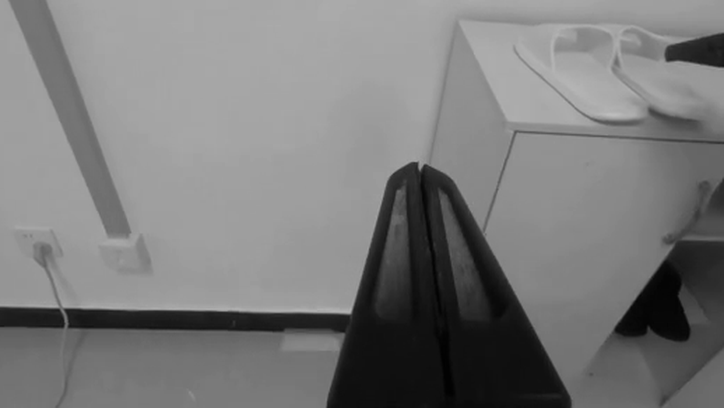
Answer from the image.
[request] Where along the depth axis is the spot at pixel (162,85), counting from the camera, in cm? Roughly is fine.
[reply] 74 cm
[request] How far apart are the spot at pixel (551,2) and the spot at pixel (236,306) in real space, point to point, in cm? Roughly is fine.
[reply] 91 cm
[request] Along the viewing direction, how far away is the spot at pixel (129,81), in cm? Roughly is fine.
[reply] 73 cm
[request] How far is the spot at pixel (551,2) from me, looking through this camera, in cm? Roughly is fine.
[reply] 69 cm
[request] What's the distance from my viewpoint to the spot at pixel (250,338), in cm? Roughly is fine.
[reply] 112 cm
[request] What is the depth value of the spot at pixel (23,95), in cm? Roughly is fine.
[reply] 74 cm
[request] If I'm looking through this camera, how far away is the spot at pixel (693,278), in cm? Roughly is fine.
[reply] 86 cm
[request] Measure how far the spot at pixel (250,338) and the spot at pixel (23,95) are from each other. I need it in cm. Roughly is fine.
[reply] 69 cm
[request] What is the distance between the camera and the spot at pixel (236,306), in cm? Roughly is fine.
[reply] 108 cm
